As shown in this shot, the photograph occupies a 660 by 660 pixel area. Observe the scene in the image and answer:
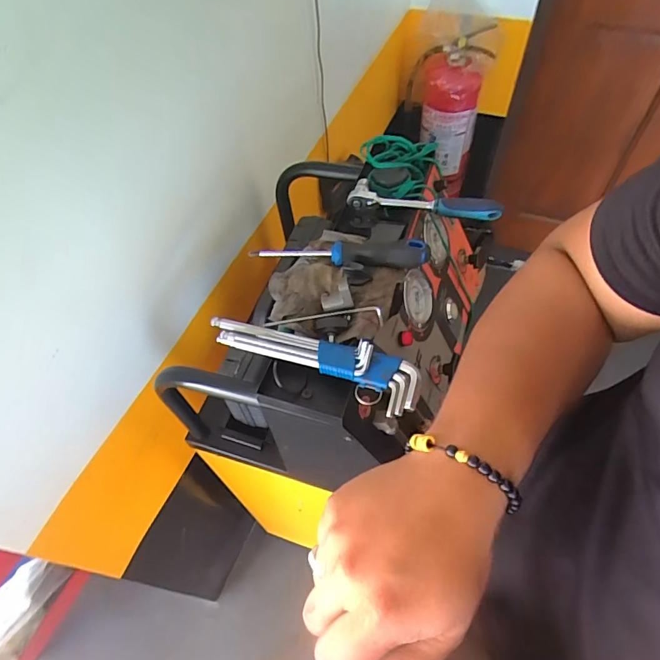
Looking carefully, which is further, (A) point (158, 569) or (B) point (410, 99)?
(B) point (410, 99)

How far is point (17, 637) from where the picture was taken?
992 millimetres

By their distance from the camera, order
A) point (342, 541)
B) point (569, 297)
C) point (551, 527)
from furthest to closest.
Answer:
point (569, 297)
point (551, 527)
point (342, 541)

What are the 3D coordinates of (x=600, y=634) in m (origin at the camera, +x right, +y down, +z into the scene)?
(0.142, 0.160, 0.227)

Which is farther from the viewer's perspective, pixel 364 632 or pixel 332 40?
pixel 332 40

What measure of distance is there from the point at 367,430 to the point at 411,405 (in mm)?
83

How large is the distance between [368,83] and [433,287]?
2.517 feet

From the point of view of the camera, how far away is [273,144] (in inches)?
42.11

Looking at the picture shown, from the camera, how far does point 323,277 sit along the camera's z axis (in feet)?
1.678

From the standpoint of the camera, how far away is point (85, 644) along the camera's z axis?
1086 mm

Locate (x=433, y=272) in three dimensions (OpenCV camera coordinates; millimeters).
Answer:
(143, -77, 626)

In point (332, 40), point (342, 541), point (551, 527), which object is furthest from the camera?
point (332, 40)

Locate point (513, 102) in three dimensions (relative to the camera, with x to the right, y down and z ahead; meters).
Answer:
(0.546, -0.674, 1.389)

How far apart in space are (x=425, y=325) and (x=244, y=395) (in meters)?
0.258

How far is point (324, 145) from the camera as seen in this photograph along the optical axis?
3.145 ft

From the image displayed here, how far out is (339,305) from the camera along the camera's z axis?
18.80 inches

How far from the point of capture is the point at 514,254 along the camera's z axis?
5.610 feet

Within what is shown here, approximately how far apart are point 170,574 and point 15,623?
1.551ft

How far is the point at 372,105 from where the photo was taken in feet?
4.211

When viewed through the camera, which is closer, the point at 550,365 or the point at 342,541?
the point at 342,541

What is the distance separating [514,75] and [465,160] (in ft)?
0.788

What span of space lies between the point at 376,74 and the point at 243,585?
1.374 meters

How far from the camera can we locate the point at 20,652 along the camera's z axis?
3.258 feet
